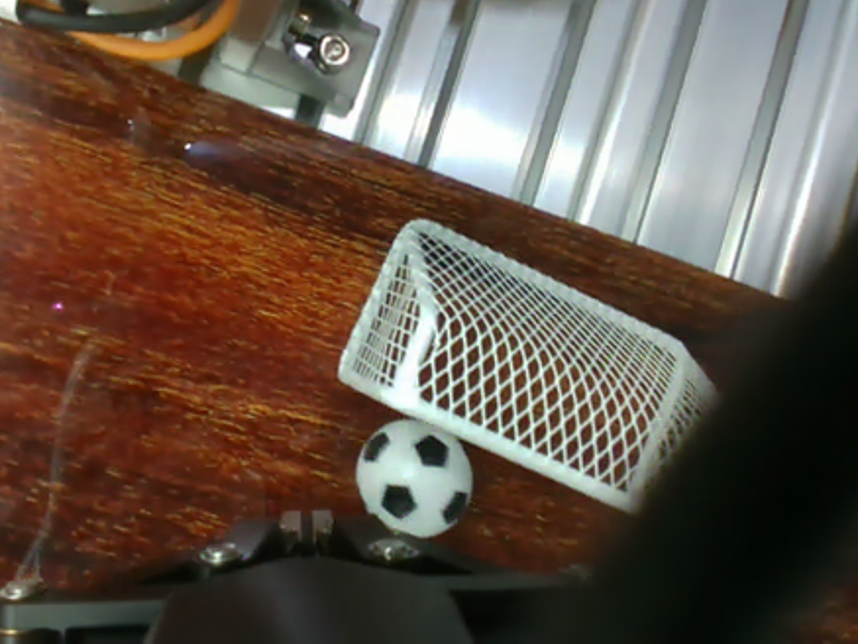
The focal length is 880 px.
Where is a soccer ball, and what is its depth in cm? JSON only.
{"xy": [415, 474], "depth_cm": 25.5}
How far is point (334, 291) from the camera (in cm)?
28.9
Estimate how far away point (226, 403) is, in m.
0.281
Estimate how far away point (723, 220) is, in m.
0.319
